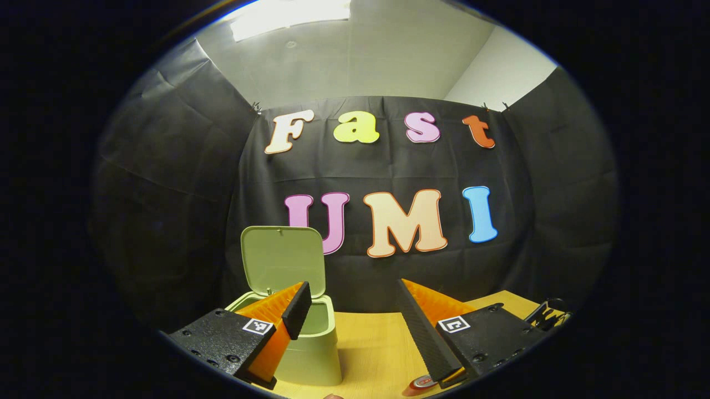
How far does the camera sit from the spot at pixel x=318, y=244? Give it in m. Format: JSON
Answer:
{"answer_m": 0.373}
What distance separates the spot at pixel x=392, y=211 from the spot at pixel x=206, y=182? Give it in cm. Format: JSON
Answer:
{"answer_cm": 84.0}
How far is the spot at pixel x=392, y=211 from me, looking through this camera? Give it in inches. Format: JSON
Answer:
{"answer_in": 28.5}
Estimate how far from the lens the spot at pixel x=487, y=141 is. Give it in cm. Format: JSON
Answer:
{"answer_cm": 73.4}
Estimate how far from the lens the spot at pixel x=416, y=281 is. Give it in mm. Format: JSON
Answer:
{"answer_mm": 662}
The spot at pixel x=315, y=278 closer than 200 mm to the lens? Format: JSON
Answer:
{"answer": false}
